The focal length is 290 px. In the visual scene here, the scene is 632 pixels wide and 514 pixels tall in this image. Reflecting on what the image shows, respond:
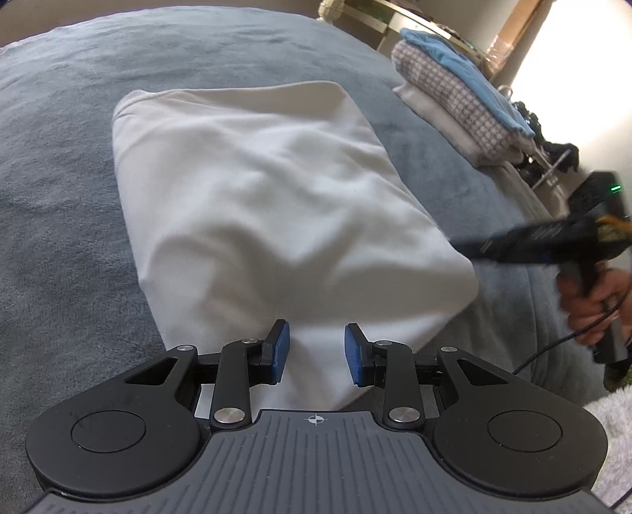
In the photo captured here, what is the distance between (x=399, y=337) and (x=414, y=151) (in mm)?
295

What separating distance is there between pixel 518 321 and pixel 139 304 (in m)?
0.35

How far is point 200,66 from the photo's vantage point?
325mm

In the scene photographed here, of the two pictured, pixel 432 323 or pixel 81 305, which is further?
pixel 432 323

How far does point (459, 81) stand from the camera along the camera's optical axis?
381 mm

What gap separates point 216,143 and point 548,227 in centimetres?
26.0

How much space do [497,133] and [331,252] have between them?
1.256ft

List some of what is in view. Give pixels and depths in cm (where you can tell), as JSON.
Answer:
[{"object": "white garment", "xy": [268, 205], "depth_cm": 16.7}, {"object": "grey bed", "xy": [59, 198]}]

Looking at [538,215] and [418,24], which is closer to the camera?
[538,215]

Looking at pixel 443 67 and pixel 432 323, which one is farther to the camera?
pixel 443 67

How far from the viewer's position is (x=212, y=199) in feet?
0.49

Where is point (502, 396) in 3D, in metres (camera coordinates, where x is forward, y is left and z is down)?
(0.057, -0.047, 0.036)

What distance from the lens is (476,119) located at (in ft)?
1.26

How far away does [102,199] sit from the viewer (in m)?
0.17

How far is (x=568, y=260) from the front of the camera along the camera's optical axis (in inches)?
7.22

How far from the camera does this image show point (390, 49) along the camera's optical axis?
113.4 cm

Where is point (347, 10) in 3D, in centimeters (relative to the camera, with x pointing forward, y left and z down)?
(115.0, -15.8, -130.0)

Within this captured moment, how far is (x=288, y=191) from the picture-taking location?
0.611 feet
